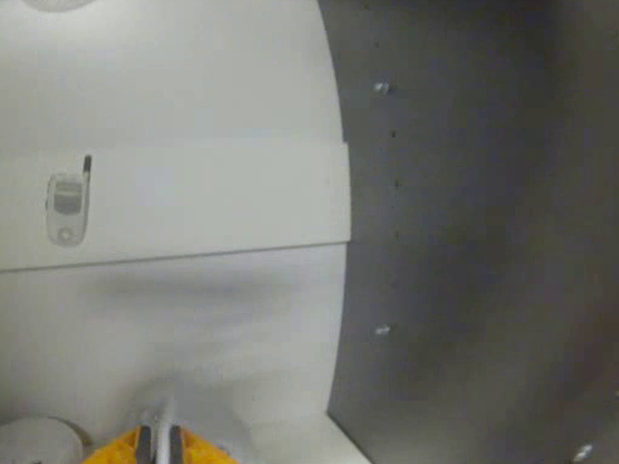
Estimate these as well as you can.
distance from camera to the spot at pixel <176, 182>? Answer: 8.6 in.
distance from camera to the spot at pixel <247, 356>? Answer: 9.9 in.
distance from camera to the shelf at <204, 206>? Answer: 9.0 in.
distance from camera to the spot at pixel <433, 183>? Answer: 7.5 in.
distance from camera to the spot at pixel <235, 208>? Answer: 9.3 in.
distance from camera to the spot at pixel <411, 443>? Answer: 7.5 in.
